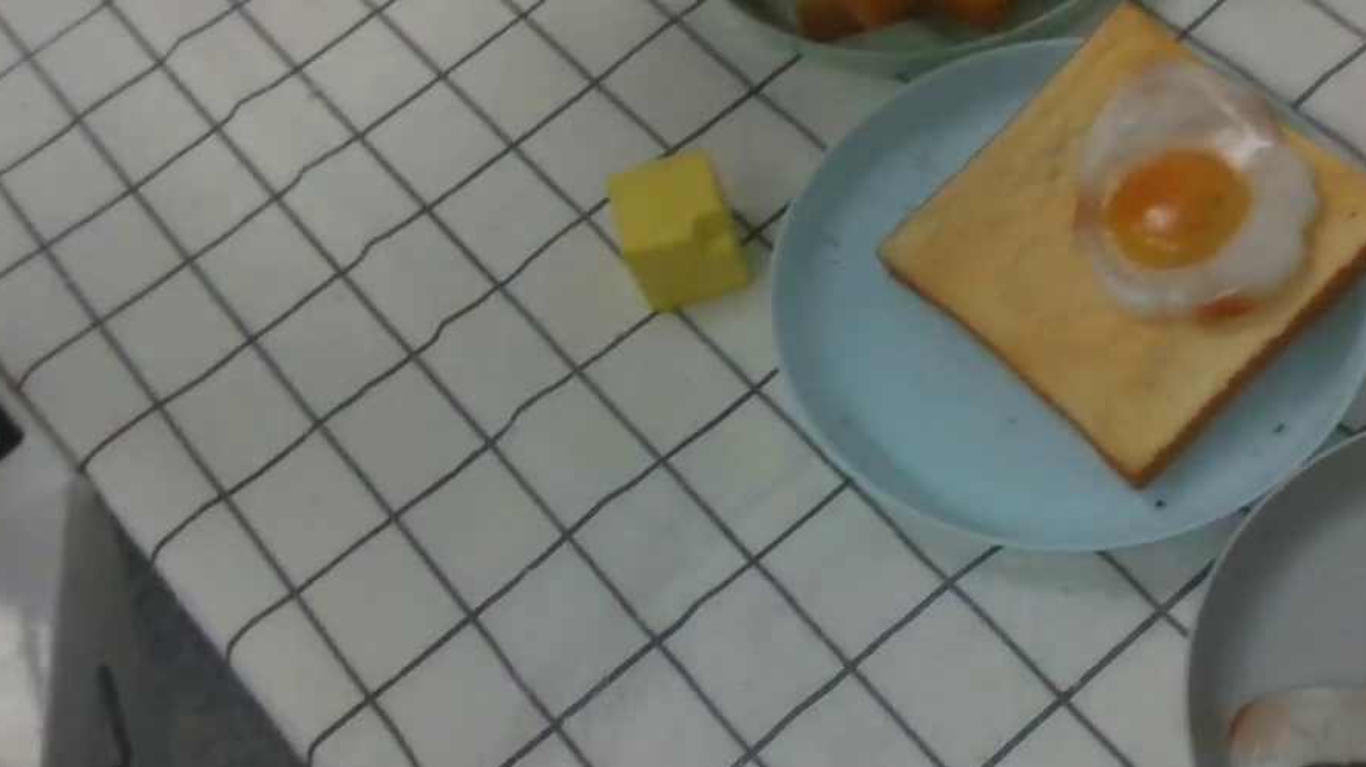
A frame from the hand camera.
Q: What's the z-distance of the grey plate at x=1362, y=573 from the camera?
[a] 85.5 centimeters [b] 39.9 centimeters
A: [b] 39.9 centimeters
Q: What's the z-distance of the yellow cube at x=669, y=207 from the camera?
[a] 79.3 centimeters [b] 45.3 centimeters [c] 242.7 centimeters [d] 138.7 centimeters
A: [b] 45.3 centimeters
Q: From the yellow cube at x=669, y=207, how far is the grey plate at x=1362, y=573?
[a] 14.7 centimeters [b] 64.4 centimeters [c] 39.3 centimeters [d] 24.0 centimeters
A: [d] 24.0 centimeters
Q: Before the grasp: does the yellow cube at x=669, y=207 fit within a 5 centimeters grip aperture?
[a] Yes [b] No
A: [a] Yes
